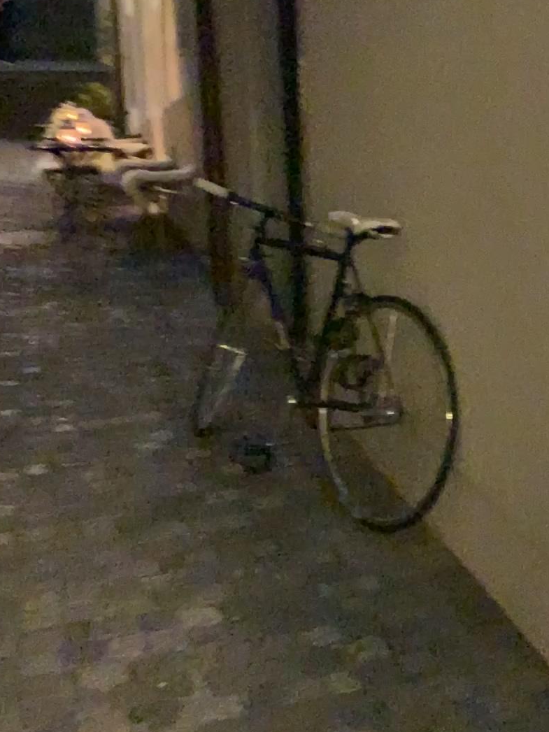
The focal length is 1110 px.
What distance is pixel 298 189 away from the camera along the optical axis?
4.29 m

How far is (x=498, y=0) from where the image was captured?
90.7 inches

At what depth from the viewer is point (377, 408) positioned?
3166mm

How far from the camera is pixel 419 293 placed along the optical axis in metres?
2.94

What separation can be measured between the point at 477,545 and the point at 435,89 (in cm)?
112

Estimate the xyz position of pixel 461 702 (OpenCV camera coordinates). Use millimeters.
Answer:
(385, 693, 2272)

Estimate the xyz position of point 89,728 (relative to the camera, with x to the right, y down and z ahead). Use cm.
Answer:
(-37, 73, 228)

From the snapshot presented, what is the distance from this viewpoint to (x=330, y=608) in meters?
2.72

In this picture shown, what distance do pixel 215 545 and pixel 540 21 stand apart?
1.67 meters

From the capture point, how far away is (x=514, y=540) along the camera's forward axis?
8.06 ft

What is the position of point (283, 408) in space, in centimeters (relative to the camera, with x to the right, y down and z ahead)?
(3, 15, 395)

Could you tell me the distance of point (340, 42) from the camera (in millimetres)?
3489

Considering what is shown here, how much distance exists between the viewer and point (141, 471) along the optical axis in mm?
3676

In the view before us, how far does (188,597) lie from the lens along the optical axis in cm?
282
